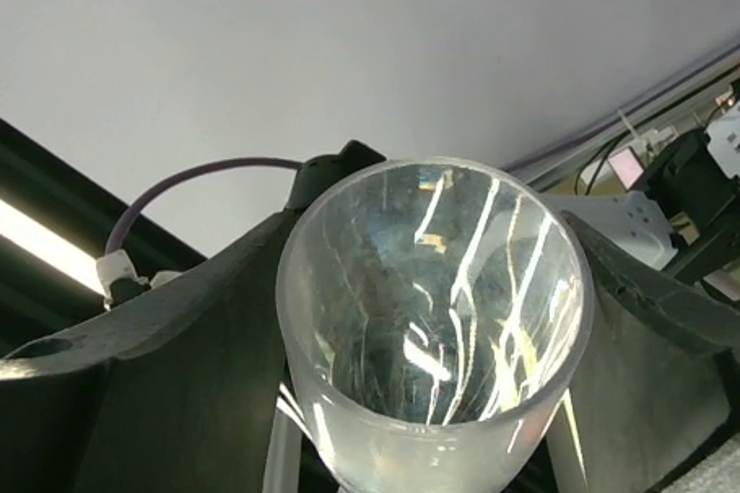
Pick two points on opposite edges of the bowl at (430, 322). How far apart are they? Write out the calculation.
Real size ≈ 5.2 cm
Opposite edges: (287, 353), (583, 353)
Size in the image = 583 − 287 = 296 px
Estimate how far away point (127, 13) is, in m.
0.643
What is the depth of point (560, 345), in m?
0.125
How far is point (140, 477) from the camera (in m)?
0.070
